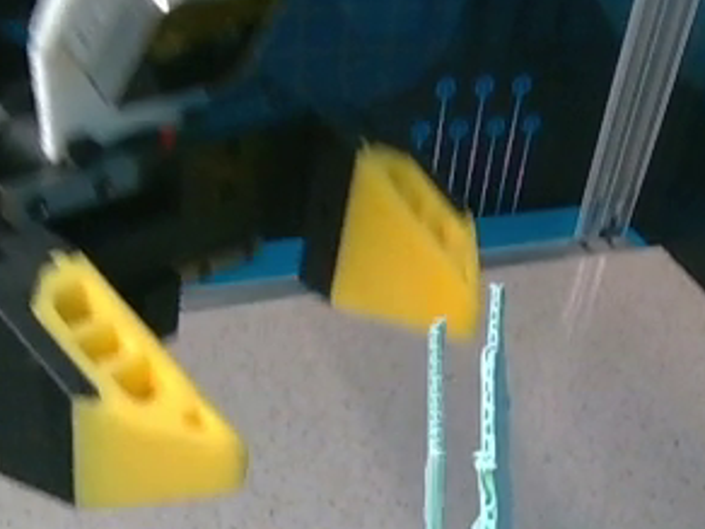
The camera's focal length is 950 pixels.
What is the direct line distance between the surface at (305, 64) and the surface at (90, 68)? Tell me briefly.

As the crow flies, the surface at (305, 64) to the surface at (90, 68) is 541 mm.

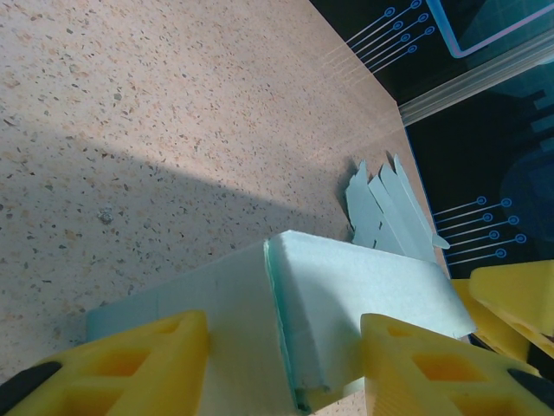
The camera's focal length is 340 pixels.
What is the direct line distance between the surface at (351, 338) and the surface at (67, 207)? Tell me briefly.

As the crow flies, the surface at (351, 338) to the surface at (67, 207) is 131 mm.

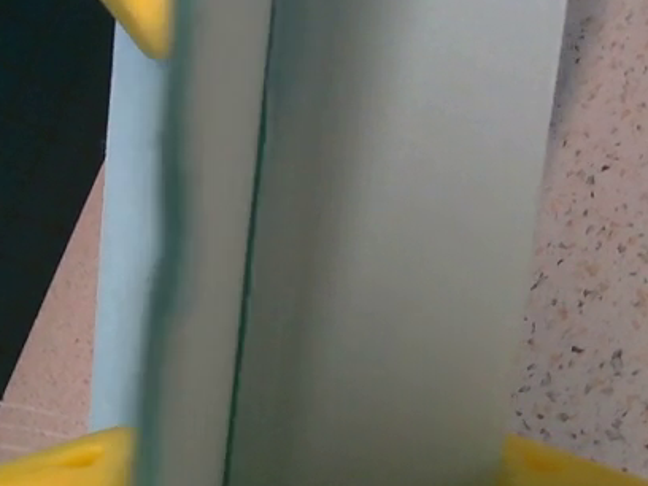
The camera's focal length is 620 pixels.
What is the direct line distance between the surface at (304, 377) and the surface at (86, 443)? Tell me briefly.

As the crow flies, the surface at (304, 377) to the surface at (86, 443) is 34 mm.

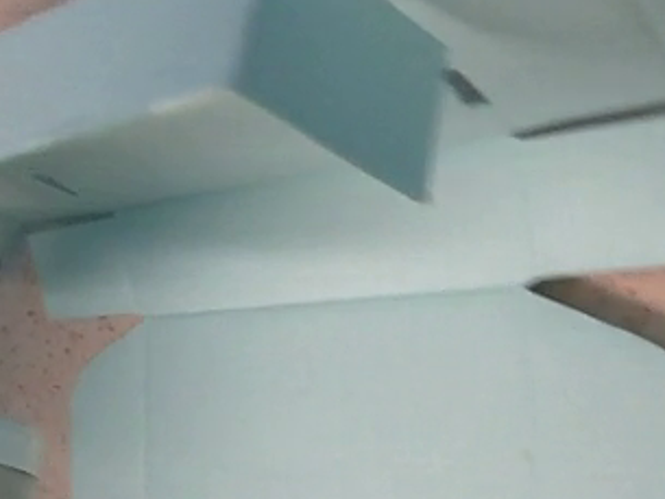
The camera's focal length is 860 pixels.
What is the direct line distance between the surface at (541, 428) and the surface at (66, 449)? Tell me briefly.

As the crow flies, the surface at (541, 428) to the surface at (66, 449) is 179 mm.

